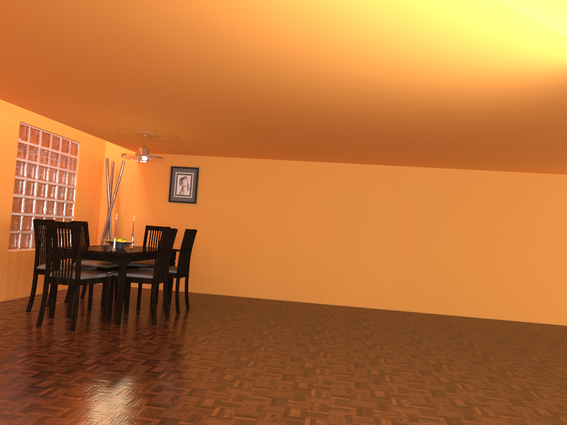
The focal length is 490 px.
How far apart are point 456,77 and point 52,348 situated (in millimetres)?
2891

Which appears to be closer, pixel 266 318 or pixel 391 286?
pixel 266 318

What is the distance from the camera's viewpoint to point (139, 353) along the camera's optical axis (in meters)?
3.14

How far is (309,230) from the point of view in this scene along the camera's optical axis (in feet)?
19.6

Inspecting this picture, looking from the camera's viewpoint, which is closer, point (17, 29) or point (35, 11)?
point (35, 11)

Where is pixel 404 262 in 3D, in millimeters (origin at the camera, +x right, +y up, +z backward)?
(1431, -586, -5810)

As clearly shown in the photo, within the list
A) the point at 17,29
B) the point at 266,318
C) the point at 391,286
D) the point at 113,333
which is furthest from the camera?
the point at 391,286

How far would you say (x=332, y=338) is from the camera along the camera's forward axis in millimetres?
3984

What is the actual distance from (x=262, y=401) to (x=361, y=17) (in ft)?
5.97

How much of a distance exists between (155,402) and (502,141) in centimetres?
336

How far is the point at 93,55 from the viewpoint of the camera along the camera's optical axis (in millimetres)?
2626

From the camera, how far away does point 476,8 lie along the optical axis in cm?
180

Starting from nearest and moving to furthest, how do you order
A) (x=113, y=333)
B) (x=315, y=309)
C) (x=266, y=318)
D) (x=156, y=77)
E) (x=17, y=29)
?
1. (x=17, y=29)
2. (x=156, y=77)
3. (x=113, y=333)
4. (x=266, y=318)
5. (x=315, y=309)

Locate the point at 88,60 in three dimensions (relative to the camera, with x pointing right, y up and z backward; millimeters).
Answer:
(-1083, 843, -2725)

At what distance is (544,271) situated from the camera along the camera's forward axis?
18.4 ft

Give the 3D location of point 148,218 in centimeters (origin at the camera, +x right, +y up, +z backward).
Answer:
(-171, -7, -623)

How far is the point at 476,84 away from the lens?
2667mm

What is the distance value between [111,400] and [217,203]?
13.0 feet

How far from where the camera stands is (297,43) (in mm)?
2265

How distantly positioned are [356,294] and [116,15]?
176 inches

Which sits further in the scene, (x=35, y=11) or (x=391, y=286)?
(x=391, y=286)

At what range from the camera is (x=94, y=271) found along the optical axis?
391 cm

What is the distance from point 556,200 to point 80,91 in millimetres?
5105
